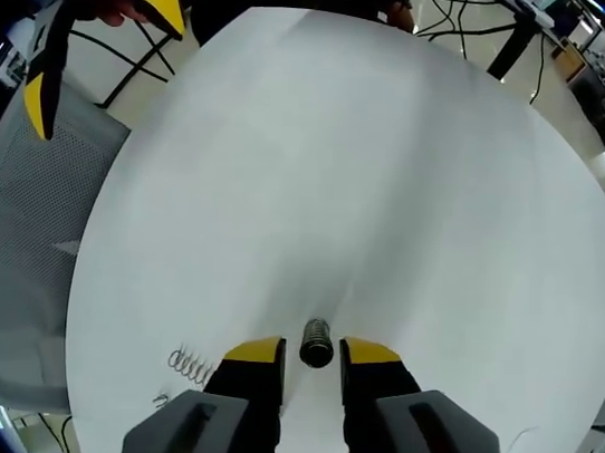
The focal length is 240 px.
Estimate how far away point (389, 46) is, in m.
0.204
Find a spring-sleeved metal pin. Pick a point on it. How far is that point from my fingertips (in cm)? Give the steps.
Where the fingertips would meet: pixel (315, 346), depth ~ 12.5 cm
Spring-sleeved metal pin: pixel (316, 344), depth ~ 10.0 cm
Forward = object depth - fingertip depth = 10.0 - 12.5 = -2.5 cm
Right of the fingertips ~ 0.0 cm
Down from the fingertips ~ -1.4 cm
Straight-line distance = sqrt(forward**2 + right**2 + down**2) = sqrt((-2.5)**2 + 0.0**2 + (-1.4)**2) = 2.9 cm
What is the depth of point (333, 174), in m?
0.172
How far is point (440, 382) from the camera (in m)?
0.142
